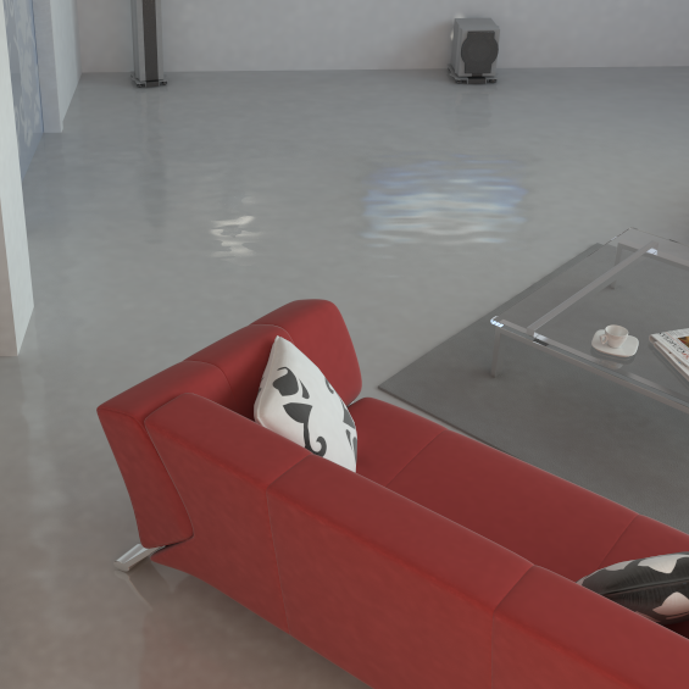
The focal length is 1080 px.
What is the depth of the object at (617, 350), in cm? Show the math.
Edge pixels: (591, 342), (639, 343)
True size ≈ 17.0 cm
Size in pixels = √((639 - 591)² + (343 - 342)²) = 48 px
Depth = focal length · true size / size in pixels = 1080 · 17.0 / 48 = 382.5 cm
